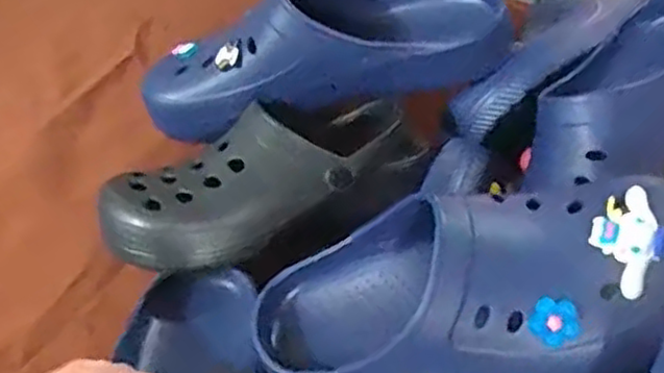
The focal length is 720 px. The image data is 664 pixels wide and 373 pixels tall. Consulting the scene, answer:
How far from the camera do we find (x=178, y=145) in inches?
24.92

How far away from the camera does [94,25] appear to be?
29.09 inches

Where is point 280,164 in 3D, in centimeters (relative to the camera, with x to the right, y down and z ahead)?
(-3.8, -1.7, 53.8)

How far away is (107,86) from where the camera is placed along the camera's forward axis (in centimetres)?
67.6

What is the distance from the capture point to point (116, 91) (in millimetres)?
673

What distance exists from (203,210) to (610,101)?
0.290 m

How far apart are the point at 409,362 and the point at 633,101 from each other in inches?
9.09

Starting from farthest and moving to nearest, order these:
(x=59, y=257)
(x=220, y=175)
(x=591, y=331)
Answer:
1. (x=59, y=257)
2. (x=220, y=175)
3. (x=591, y=331)

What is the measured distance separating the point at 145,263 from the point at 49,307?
0.343ft

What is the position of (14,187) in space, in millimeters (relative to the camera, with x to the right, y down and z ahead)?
(-271, 1, 621)

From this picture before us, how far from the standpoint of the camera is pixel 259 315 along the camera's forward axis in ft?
1.483

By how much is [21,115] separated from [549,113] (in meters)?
0.476

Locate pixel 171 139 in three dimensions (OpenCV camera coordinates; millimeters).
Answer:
(-140, -41, 631)

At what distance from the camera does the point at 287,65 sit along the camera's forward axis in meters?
0.563

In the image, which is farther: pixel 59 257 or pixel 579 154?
pixel 59 257

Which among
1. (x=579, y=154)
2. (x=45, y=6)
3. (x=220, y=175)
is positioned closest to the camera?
(x=579, y=154)

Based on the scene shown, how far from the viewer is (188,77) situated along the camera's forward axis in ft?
1.950

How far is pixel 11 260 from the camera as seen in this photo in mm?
584

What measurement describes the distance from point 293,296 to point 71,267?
0.223 m

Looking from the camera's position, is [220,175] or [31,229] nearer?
[220,175]

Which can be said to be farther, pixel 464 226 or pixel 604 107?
pixel 604 107

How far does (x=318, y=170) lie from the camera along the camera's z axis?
0.538 meters

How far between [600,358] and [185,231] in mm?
296
